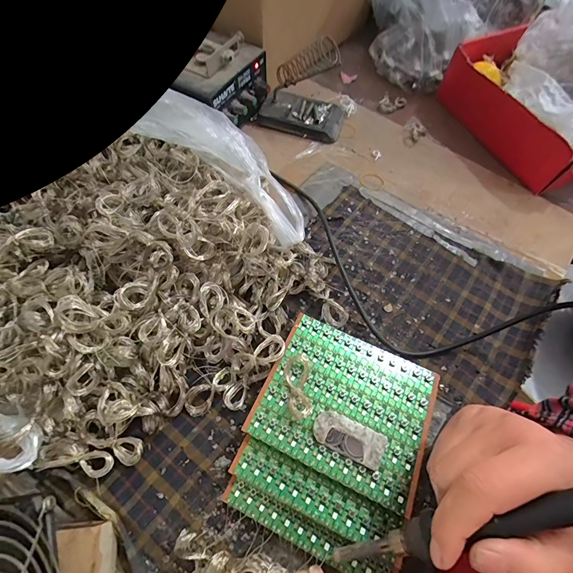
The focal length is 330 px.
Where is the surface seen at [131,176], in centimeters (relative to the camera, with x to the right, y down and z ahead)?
(-13.7, -9.7, 29.1)

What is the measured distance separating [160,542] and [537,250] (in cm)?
44.5

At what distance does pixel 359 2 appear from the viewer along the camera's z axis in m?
0.499

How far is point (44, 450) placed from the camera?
243 mm

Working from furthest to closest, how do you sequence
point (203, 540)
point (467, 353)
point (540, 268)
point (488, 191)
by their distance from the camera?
point (488, 191) > point (540, 268) > point (467, 353) > point (203, 540)

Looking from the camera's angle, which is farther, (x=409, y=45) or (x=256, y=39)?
(x=409, y=45)

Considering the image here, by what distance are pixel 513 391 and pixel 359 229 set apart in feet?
0.684

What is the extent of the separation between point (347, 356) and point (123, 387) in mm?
177

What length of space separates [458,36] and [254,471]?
0.567m

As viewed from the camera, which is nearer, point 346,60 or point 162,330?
point 162,330

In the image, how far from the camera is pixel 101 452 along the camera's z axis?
246 mm

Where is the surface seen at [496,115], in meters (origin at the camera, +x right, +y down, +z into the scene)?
(0.254, -0.207, 0.397)

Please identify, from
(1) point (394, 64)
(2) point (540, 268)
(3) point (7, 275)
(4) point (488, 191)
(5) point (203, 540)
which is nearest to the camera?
(5) point (203, 540)

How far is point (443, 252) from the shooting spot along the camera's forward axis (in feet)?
1.168

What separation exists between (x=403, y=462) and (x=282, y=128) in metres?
0.400

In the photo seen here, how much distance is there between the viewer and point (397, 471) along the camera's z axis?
23.2cm

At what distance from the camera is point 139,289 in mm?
253

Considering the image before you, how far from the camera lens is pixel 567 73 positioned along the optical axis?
423mm

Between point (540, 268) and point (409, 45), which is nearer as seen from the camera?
point (540, 268)

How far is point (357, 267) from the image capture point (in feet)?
1.125

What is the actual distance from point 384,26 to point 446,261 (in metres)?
0.418

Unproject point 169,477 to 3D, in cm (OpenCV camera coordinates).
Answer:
(-8.9, 14.4, 24.9)

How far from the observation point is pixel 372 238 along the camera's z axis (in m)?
0.360
